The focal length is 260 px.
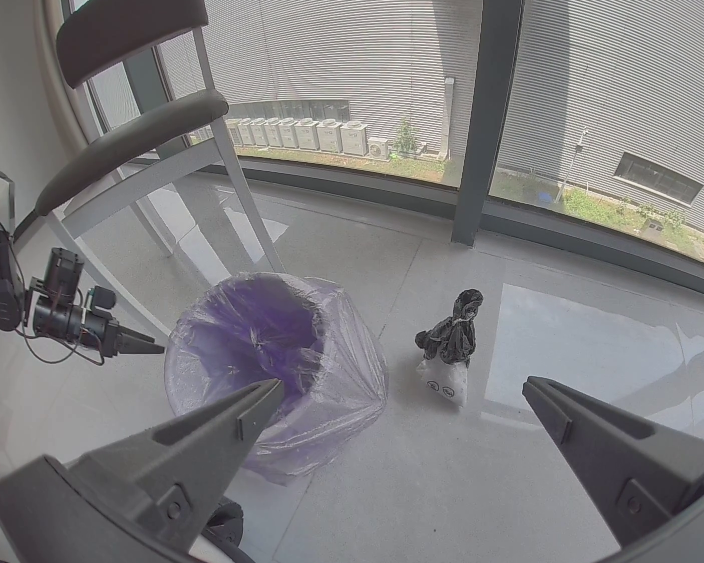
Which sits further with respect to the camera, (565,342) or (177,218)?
(177,218)

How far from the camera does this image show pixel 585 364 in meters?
0.383

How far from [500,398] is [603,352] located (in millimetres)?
253

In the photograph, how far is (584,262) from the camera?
1.667 feet

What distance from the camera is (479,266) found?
571 millimetres

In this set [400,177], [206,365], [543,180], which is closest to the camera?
[206,365]

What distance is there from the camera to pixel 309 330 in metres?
0.330

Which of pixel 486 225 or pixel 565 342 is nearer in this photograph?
pixel 565 342

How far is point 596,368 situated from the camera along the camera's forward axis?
370mm

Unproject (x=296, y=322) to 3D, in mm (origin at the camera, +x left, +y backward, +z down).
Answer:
(75, -353, 54)

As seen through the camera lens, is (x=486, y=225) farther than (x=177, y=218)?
No

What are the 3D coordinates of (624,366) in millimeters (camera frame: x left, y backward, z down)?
(-544, -345, 195)

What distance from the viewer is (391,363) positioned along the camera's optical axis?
0.495m

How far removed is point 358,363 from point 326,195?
0.675 m

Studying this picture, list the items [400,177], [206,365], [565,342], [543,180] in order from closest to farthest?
[206,365] < [565,342] < [543,180] < [400,177]

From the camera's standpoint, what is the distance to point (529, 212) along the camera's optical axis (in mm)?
611

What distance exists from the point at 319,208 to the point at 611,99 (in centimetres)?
83.5

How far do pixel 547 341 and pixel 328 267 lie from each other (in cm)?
53.1

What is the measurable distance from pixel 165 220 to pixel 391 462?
1.131 m

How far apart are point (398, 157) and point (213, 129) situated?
0.528 metres

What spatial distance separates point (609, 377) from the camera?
1.143 ft

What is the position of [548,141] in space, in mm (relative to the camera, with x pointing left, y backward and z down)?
(-464, -458, -335)

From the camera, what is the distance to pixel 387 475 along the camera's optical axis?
1.223ft
